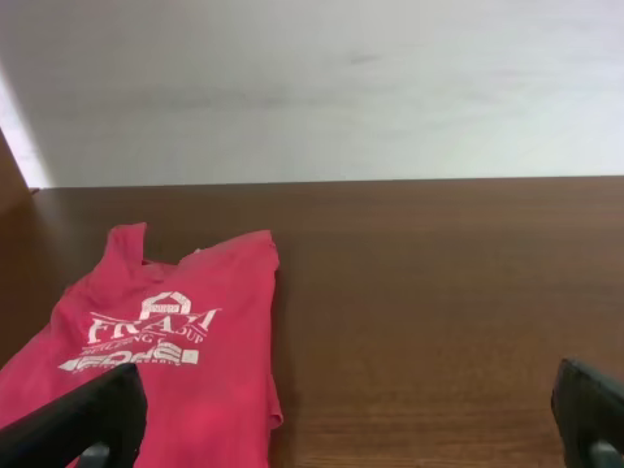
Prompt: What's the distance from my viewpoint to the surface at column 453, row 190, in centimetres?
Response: Approx. 56.5 centimetres.

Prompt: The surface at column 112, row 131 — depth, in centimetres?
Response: Approx. 65.6 centimetres.

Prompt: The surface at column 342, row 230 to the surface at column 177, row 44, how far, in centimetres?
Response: Approx. 33.5 centimetres.

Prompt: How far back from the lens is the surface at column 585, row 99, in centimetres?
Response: Approx. 51.9 centimetres.

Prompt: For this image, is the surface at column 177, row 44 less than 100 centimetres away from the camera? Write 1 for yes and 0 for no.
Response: 1

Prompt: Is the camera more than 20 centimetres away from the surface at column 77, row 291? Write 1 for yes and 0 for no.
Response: 1

